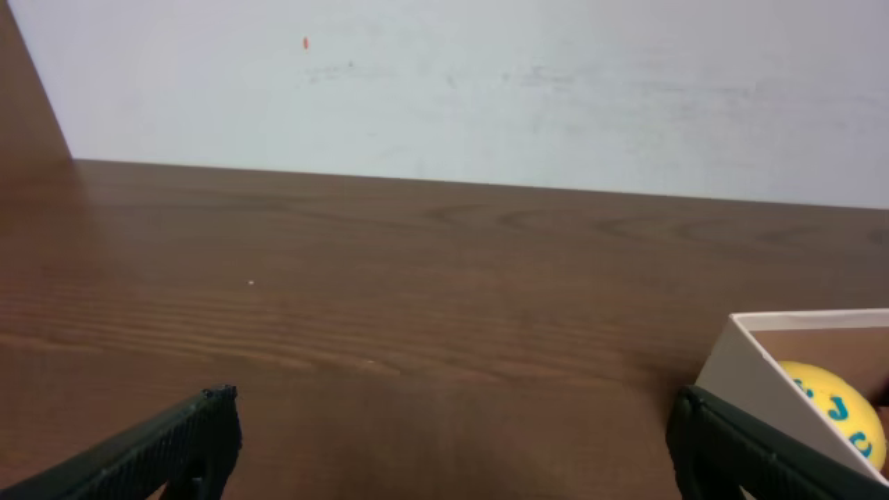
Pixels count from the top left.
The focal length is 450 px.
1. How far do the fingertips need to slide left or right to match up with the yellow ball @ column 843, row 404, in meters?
right by 0.182
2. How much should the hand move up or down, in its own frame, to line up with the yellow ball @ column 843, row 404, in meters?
down by 0.081
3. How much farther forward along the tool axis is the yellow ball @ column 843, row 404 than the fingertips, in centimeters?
8.2
